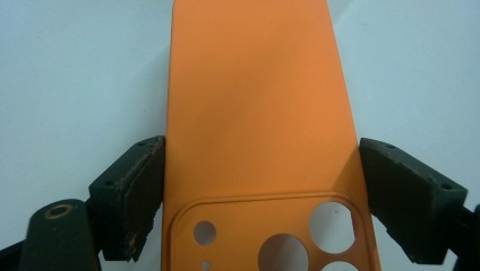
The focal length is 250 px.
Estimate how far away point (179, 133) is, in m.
0.09
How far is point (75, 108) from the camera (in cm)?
15.7
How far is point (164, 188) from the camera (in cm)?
8.1
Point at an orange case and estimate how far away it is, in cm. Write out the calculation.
Location: (264, 157)
Edge pixels: (166, 135), (354, 135)
Span in pixels = 354 - 166 = 188 px
Physical span ~ 6.6 cm
Distance = focal length * physical span / span in pixels = 250 * 6.6 / 188 = 8.8 cm
